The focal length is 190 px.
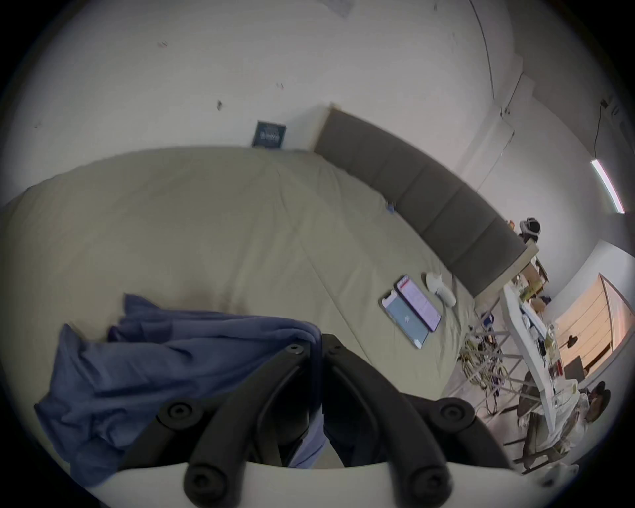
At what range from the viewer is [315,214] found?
17.62 inches

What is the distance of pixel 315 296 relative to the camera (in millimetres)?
300

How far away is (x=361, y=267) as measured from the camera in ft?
1.28

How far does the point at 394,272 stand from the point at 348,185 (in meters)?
0.35

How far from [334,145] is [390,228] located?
54.1 centimetres

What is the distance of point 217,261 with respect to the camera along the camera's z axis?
265mm

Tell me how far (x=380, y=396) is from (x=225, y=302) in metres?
0.23

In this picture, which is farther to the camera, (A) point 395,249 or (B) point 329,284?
(A) point 395,249

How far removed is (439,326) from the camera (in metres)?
0.37

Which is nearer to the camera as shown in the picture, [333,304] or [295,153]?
[333,304]

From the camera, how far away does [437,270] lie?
0.52 m

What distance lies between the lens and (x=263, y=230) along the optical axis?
13.64 inches

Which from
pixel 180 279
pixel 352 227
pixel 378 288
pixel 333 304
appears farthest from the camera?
pixel 352 227

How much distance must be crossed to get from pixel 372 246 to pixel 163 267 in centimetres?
43.4

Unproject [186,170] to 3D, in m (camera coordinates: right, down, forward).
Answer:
(-0.339, -0.219, 0.379)

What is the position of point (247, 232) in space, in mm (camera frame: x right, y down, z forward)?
(-129, -41, 328)

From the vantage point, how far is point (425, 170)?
56.2 cm

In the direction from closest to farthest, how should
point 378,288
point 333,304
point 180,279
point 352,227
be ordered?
point 180,279, point 333,304, point 378,288, point 352,227

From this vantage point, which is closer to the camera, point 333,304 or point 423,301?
point 333,304

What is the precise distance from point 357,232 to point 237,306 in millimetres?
335

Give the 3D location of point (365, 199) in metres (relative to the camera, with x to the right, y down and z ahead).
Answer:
(0.161, -0.185, 0.599)

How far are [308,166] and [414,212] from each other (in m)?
0.42

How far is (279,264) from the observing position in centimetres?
31.2
